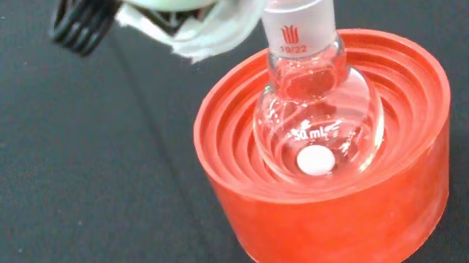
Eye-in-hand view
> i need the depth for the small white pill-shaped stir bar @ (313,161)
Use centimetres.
17.9
